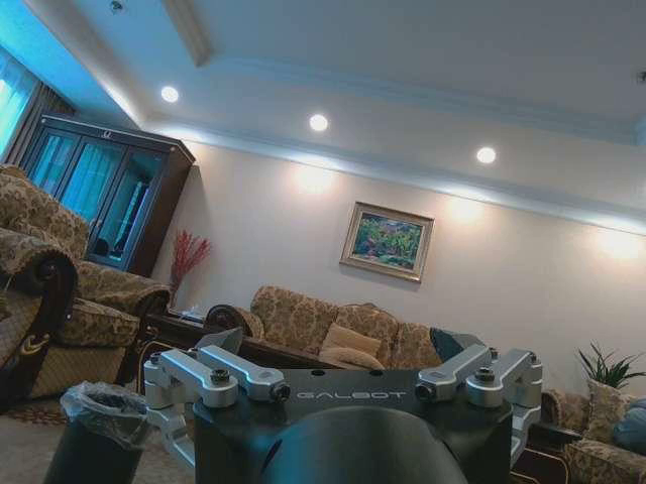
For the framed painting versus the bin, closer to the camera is the bin.
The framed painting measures 0.79 m across.
